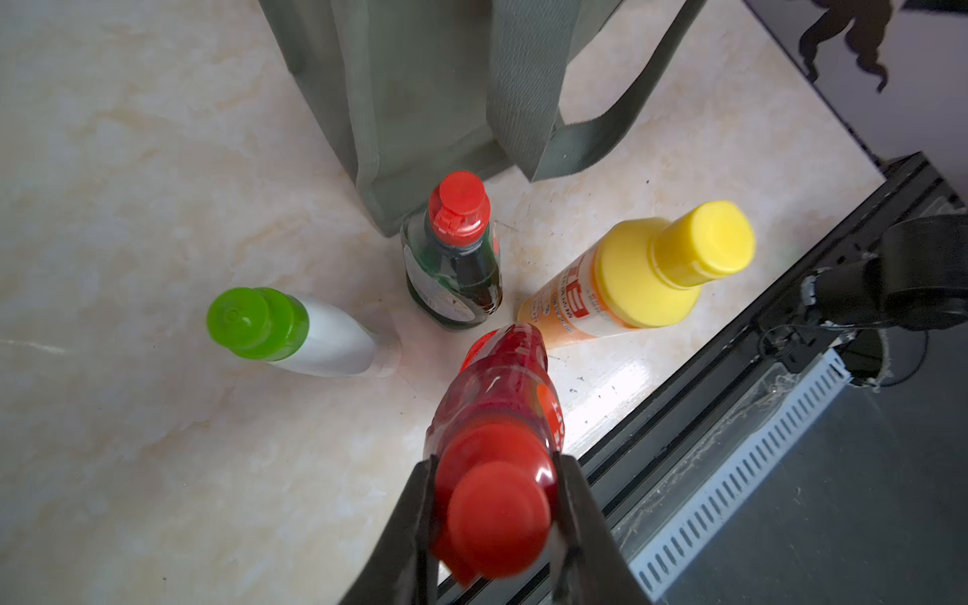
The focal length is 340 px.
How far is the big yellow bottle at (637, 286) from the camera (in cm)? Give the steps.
True size ≈ 5.0 cm
Edge pixels: (623, 221), (647, 327)
Size in pixels = √((647 - 623)² + (327 - 221)²) = 109 px
Distance from the camera = focal length × true size / size in pixels = 340 × 5.0 / 109 = 15.6 cm
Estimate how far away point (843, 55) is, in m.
0.52
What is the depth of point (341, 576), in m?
0.28
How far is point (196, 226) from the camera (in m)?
0.32
